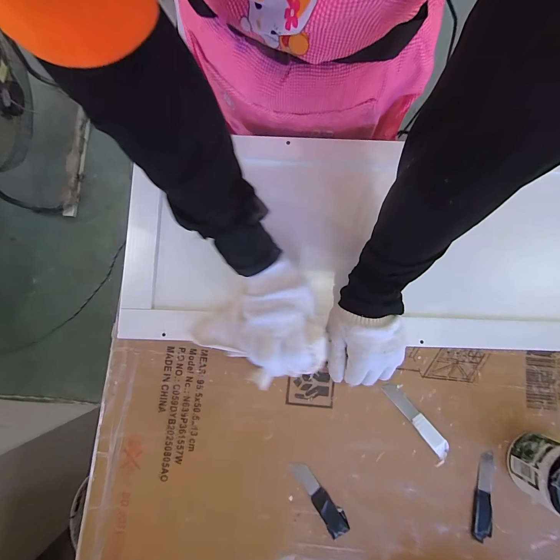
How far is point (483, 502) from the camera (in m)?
0.38
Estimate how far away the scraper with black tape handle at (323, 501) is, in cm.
37.8
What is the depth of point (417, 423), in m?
0.40
